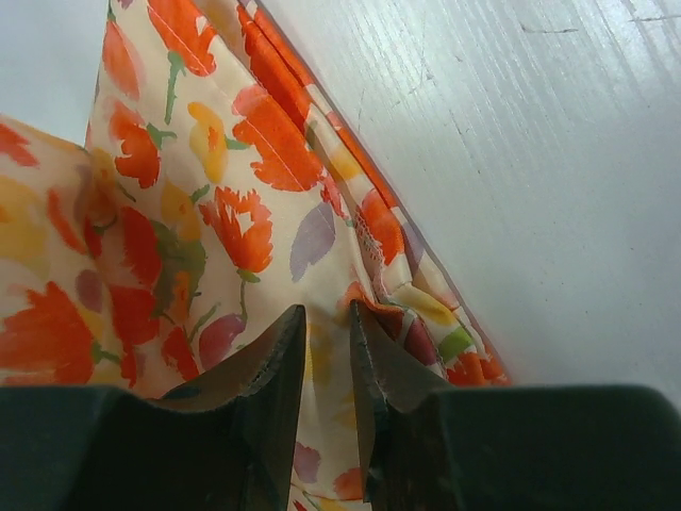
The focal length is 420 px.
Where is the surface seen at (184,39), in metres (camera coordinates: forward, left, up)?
(0.143, 0.054, 0.075)

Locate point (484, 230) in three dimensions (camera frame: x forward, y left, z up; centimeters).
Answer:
(10.8, -3.6, 0.7)

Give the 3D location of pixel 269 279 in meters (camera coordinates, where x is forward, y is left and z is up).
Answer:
(0.154, 0.027, -0.008)

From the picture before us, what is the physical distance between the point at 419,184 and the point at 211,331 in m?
0.11

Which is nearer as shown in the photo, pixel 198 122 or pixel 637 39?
pixel 637 39

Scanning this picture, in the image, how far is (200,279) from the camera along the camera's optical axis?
0.600 feet

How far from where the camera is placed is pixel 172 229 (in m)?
0.18

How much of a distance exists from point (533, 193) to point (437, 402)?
0.08 m

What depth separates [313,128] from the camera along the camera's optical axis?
129mm

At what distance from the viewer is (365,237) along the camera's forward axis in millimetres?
129

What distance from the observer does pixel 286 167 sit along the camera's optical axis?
0.457 ft

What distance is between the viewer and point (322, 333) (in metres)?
0.15

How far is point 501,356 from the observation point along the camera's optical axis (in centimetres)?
11.5

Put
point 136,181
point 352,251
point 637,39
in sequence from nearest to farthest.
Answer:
point 637,39 → point 352,251 → point 136,181

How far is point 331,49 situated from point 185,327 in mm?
135

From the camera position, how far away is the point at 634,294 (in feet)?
0.30

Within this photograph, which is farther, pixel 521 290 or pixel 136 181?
pixel 136 181

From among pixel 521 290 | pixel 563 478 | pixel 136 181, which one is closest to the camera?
pixel 563 478

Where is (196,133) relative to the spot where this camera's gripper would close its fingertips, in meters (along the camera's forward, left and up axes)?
(0.008, 0.050, 0.066)

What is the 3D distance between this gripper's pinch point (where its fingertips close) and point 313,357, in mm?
17

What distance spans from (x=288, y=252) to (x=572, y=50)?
9.9 centimetres

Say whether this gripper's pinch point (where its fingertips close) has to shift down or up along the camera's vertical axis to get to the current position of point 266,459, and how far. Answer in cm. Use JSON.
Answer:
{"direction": "down", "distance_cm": 2.3}

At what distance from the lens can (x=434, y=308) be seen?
0.393 feet

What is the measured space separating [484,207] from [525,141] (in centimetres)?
1.8

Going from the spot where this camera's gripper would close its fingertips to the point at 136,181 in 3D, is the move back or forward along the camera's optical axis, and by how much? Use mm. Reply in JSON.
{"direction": "forward", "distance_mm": 37}

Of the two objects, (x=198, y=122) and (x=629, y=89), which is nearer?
(x=629, y=89)

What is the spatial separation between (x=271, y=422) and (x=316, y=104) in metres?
0.09
